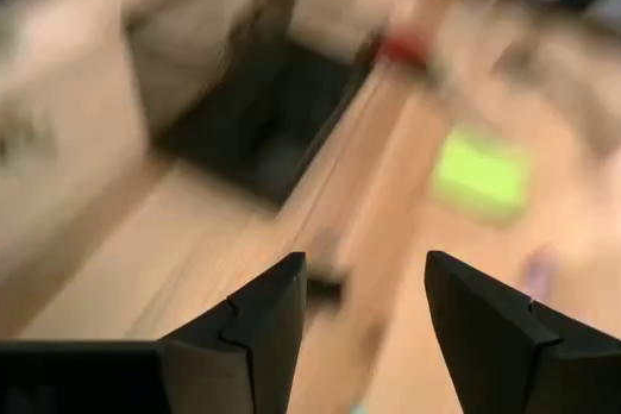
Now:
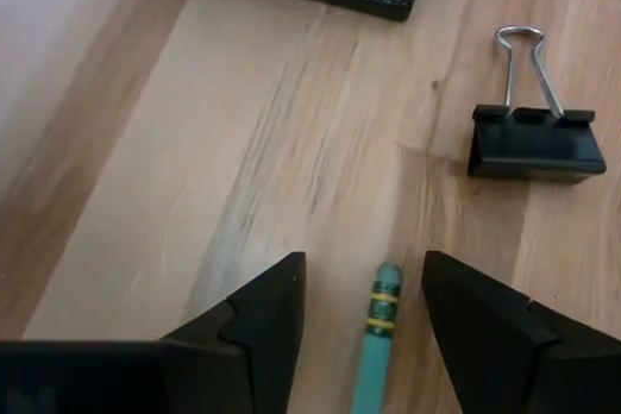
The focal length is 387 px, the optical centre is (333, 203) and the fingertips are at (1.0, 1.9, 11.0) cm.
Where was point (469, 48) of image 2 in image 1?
[308, 227]
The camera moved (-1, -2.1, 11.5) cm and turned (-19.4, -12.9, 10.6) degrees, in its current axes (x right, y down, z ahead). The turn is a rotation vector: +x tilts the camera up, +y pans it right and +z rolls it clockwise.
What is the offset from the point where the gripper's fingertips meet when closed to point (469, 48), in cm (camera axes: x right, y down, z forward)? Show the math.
Match in image 1: (308, 227)
Lens distortion: small
With the camera's turn undone = (308, 227) rotated by (19.4, 12.9, -10.6) degrees = (389, 89)
Shift in x = 389 − 469 = -80 px
Pixels from centre = 389 − 333 = 56 px
Depth = (focal length × move right − pixels from centre × move ahead) / shift = (387 × (-1) − 56 × 11.5) / (-80) = (-387 − 644) / (-80) = -1031 / (-80) = 12.9 cm
Right of the camera = (x − centre x) × depth / focal length = (469 − 333) × 12.9 / 387 = 4.5 cm
Down from the camera = (y − centre y) × depth / focal length = (48 − 203) × 12.9 / 387 = -5.2 cm
From the fingertips = (right, down, depth) − fingertips = (4.5, -5.2, 12.9) − (1.0, 1.9, 11.0) = (3.5, -7.1, 1.9) cm
Between the fingers? no
